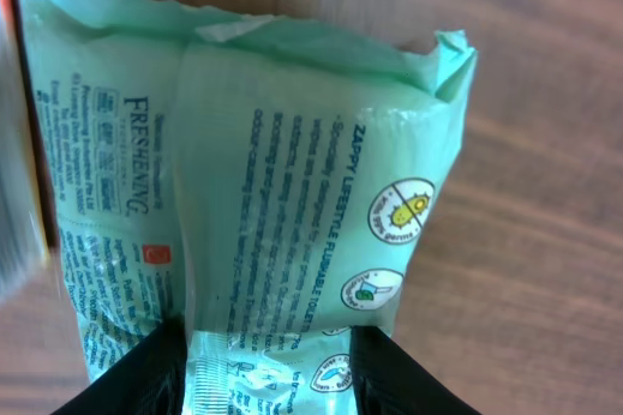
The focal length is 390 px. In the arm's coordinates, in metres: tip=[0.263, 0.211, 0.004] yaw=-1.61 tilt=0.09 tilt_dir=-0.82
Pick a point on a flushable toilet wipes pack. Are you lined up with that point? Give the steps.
Flushable toilet wipes pack: at (252, 133)
Spot straight below the gripper: (270, 340)
Offset right in the picture ~ -0.003 m
Offset up in the picture ~ 0.053 m
Picture right, in the arm's axes = (cos(yaw), sin(yaw)) = (cos(-1.61), sin(-1.61)) = (-0.039, -0.999)
Picture up, in the arm's axes = (-sin(yaw), cos(yaw)) = (0.999, -0.039)
Move = offset right * picture right + offset up * picture up = -0.003 * (-0.039, -0.999) + 0.053 * (0.999, -0.039) = (0.053, 0.001) m
Target = tip + move = (0.263, 0.211) + (0.053, 0.001) = (0.316, 0.212) m
Distance to move = sqrt(0.053**2 + 0.001**2) = 0.053 m
Lined up (within 0.02 m)? 0.053 >= 0.02, so no
